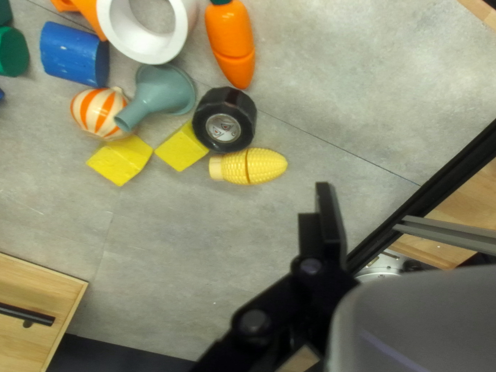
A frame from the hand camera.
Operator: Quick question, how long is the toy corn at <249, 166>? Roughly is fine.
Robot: 8 cm
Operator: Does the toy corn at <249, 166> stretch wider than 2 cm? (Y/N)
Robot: Y
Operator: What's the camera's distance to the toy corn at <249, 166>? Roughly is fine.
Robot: 36 cm
